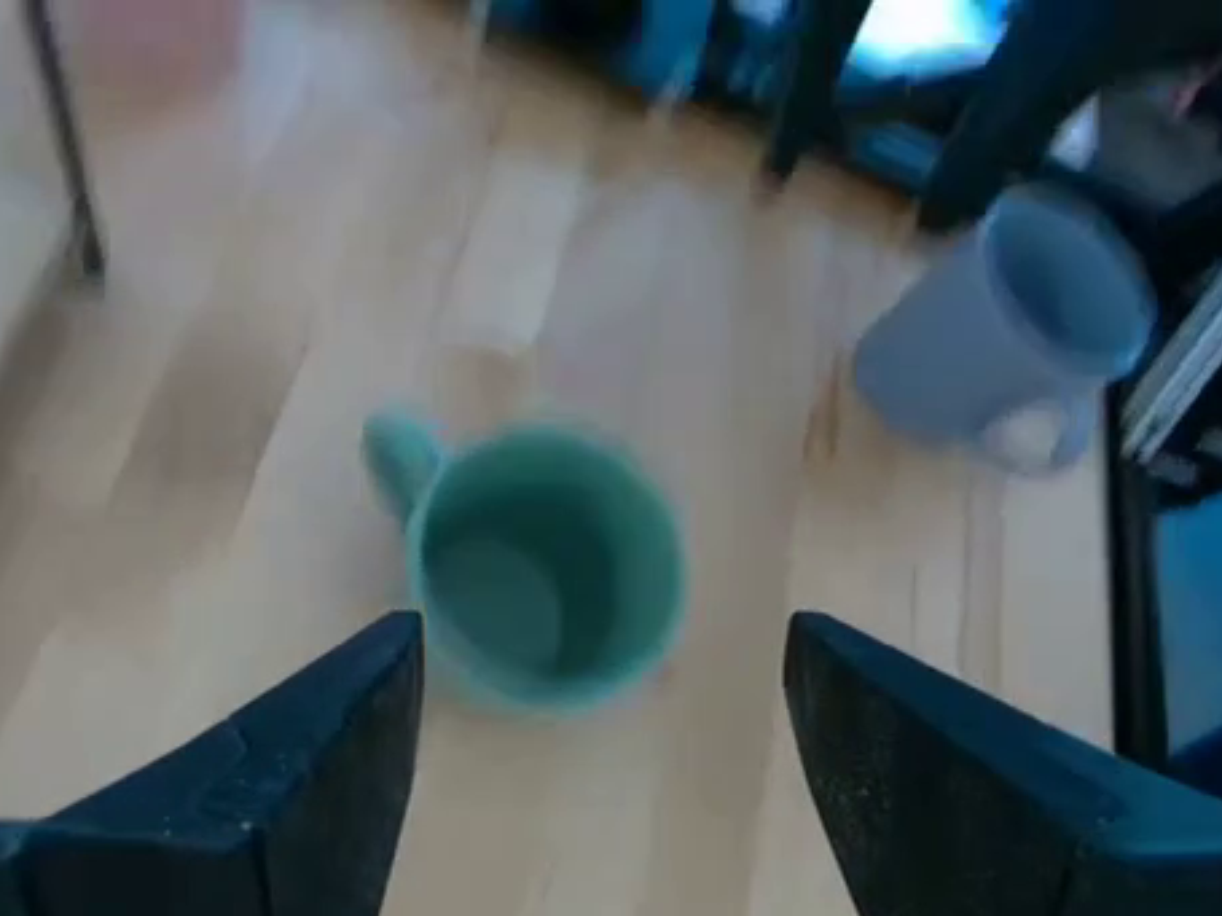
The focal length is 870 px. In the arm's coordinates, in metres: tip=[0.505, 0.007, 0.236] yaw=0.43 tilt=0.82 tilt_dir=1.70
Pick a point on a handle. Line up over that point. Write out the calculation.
Handle: at (401, 441)
Going straight down, the gripper lands at: (360, 797)
Gap right in the image ≈ -0.005 m (measured parallel to the ground, though from here the point appears right of the landing spot)
Gap up in the image ≈ 0.102 m
Image right, in the arm's axes = (cos(yaw), sin(yaw)) = (cos(0.43), sin(0.43)) = (0.909, 0.417)
Image up, in the arm's axes = (-sin(yaw), cos(yaw)) = (-0.417, 0.909)
Move = gap right · image right + gap up · image up = -0.005 · (0.909, 0.417) + 0.102 · (-0.417, 0.909) = (-0.047, 0.091) m
New position = tip + move = (0.505, 0.007) + (-0.047, 0.091) = (0.458, 0.098) m
Length of the move = √((-0.047)² + 0.091²) = 0.102 m
Lined up to begin with (within 0.02 m)? 0.102 ≥ 0.02, so no
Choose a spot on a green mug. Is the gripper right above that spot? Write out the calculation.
Green mug: at (546, 562)
Going straight down, the gripper lands at: (360, 797)
Gap right in the image ≈ 0.066 m
Gap up in the image ≈ 0.091 m
Image right, in the arm's axes = (cos(yaw), sin(yaw)) = (cos(0.43), sin(0.43)) = (0.909, 0.417)
Image up, in the arm's axes = (-sin(yaw), cos(yaw)) = (-0.417, 0.909)
Move = gap right · image right + gap up · image up = 0.066 · (0.909, 0.417) + 0.091 · (-0.417, 0.909) = (0.022, 0.110) m
New position = tip + move = (0.505, 0.007) + (0.022, 0.110) = (0.527, 0.117) m
Length of the move = √(0.022² + 0.110²) = 0.112 m
Lined up (within 0.02 m)? 0.112 ≥ 0.02, so no
